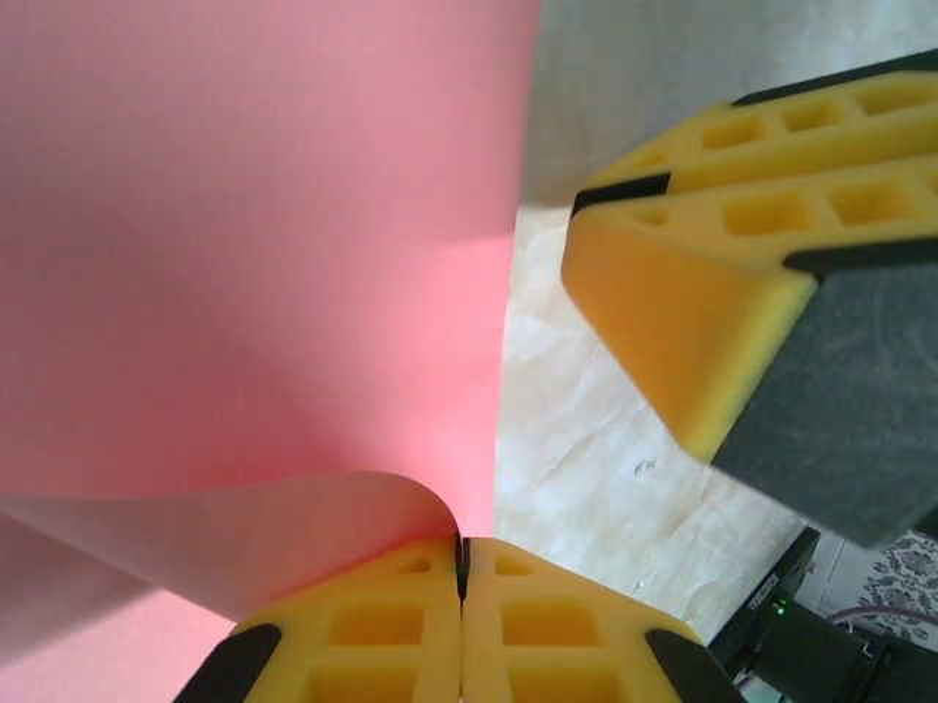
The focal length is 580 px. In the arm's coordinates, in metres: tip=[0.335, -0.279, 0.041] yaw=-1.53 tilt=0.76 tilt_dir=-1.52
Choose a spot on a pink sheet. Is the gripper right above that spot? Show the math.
Pink sheet: pixel (258, 196)
Spot straight below the gripper: (375, 495)
Gap right in the picture: about -0.016 m
Gap up in the picture: about 0.058 m
Picture right, in the arm's axes = (cos(yaw), sin(yaw)) = (cos(-1.53), sin(-1.53)) = (0.041, -0.999)
Picture up, in the arm's axes = (-sin(yaw), cos(yaw)) = (0.999, 0.041)
Move = gap right * picture right + gap up * picture up = -0.016 * (0.041, -0.999) + 0.058 * (0.999, 0.041) = (0.057, 0.018) m
Target = tip + move = (0.335, -0.279) + (0.057, 0.018) = (0.392, -0.261) m
Distance to move = sqrt(0.057^2 + 0.018^2) = 0.060 m
Lined up (within 0.02 m)? 0.060 >= 0.02, so no
